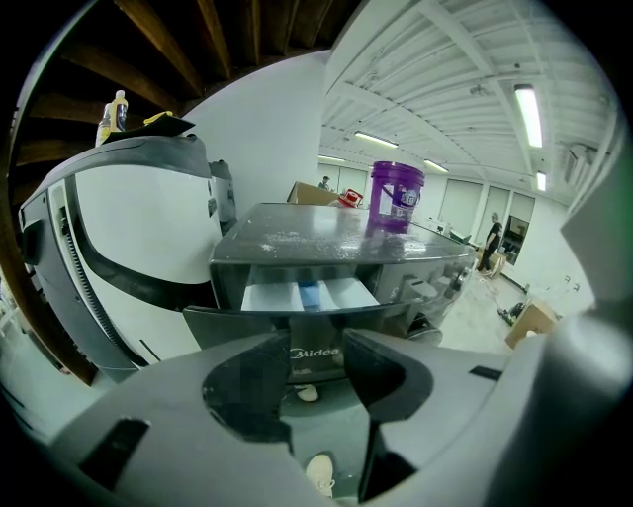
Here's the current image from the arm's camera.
1. distance camera the spot at (219, 313)
9.7 centimetres
2. What distance is the spot at (205, 260) from the camera at?
37.9 centimetres
3. Hey, which is nearer the camera, the spot at (320, 198) or the spot at (240, 303)?
the spot at (240, 303)
4. distance from camera to the spot at (272, 270)?
17.0 centimetres
5. Report the depth value at the spot at (434, 160).
343.7 centimetres
